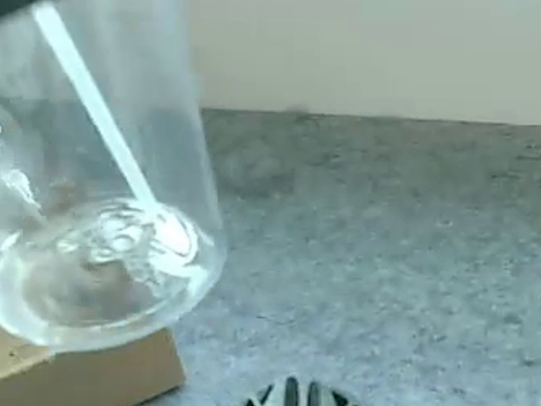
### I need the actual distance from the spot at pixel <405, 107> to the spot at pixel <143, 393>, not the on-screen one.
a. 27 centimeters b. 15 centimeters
a. 27 centimeters

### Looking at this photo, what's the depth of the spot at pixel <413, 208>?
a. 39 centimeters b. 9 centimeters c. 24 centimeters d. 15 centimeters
a. 39 centimeters

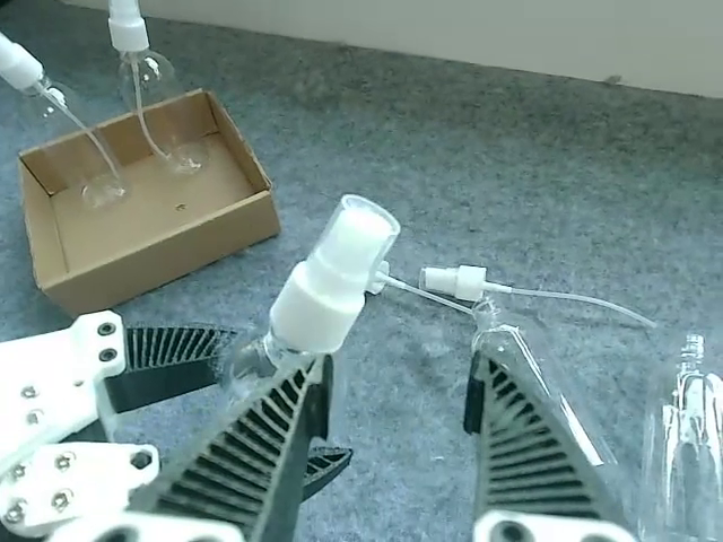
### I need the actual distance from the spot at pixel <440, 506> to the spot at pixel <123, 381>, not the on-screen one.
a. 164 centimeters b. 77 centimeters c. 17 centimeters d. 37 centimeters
c. 17 centimeters

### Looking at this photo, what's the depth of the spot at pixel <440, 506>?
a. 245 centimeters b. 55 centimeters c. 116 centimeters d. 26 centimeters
d. 26 centimeters

